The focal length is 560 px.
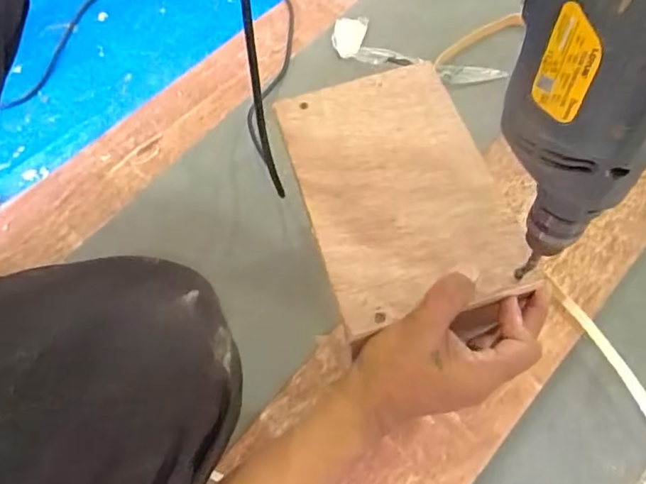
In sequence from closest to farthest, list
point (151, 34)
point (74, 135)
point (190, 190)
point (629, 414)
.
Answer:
point (629, 414)
point (190, 190)
point (74, 135)
point (151, 34)

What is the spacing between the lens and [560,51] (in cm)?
22.1

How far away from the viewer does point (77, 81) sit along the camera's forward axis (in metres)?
0.844

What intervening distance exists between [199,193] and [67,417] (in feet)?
1.610

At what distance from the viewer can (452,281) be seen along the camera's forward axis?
37.6cm

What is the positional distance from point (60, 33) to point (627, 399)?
0.955 m

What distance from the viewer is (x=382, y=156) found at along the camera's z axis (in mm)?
450

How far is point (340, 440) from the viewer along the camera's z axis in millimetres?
353

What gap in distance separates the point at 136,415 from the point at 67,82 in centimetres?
73.1

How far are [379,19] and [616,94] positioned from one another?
0.665 meters

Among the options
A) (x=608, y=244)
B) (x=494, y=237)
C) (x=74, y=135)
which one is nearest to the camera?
(x=494, y=237)

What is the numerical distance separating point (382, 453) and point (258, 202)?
32.8 centimetres

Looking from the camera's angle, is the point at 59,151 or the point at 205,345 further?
the point at 59,151

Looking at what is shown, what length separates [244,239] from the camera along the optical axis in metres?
0.680

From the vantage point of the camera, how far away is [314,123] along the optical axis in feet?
1.544

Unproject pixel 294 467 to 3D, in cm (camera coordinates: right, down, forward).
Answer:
(-1.7, 13.6, 33.6)

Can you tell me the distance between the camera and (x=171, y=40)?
0.873 meters

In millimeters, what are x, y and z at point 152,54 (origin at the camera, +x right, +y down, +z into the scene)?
(-264, -290, 861)

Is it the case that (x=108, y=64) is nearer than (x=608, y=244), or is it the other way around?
(x=608, y=244)

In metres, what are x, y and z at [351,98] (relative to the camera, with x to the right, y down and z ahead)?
(0.025, -0.125, 0.484)

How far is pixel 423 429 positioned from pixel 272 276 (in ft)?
0.776

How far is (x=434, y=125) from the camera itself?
461mm
